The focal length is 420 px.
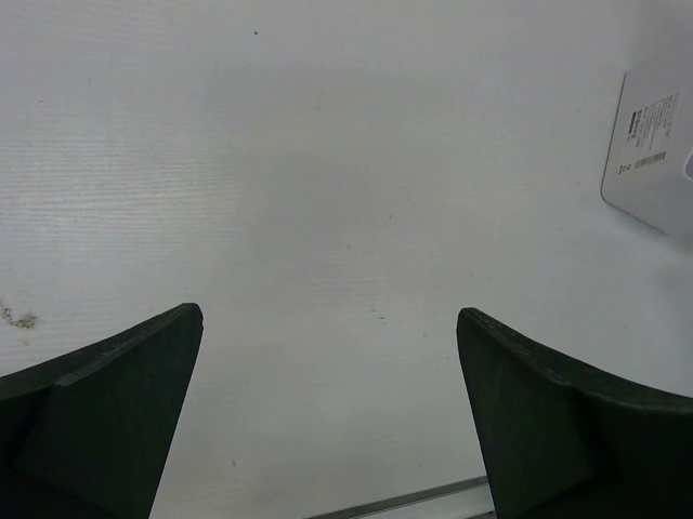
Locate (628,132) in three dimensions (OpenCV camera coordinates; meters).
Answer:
(0.250, -0.117, 0.364)

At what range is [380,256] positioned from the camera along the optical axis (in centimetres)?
30.0

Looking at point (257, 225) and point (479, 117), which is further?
point (479, 117)

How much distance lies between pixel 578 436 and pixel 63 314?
25.7 centimetres

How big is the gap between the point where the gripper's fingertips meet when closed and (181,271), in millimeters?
144

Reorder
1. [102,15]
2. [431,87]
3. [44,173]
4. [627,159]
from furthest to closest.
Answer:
[627,159]
[431,87]
[102,15]
[44,173]

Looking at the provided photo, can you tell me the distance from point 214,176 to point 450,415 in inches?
9.08

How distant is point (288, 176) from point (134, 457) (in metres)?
0.213

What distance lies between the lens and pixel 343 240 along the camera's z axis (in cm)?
29.3

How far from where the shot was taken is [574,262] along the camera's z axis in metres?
0.352

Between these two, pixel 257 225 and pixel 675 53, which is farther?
pixel 675 53

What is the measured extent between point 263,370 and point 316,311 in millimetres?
50

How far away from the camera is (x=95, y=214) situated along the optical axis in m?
0.248

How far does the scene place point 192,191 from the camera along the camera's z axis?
0.266 m

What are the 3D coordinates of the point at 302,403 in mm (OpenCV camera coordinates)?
(-25, 88, 270)

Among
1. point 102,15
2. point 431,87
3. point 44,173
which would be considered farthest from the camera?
point 431,87

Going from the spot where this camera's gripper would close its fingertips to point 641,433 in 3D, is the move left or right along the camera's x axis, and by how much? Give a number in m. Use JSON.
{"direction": "right", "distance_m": 0.047}

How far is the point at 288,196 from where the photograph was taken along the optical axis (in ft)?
0.935

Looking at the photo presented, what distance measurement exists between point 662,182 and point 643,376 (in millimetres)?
164

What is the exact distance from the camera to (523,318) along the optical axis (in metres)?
0.329

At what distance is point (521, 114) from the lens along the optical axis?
1.163 ft

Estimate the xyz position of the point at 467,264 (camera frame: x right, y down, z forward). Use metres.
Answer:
(0.095, -0.002, 0.320)

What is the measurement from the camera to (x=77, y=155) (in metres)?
0.249

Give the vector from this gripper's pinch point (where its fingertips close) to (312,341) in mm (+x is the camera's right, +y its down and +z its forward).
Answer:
(-14, 32, 128)

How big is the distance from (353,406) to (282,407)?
0.048 m

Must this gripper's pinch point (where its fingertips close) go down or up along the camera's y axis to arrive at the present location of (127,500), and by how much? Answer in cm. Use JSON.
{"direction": "down", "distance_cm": 3.9}
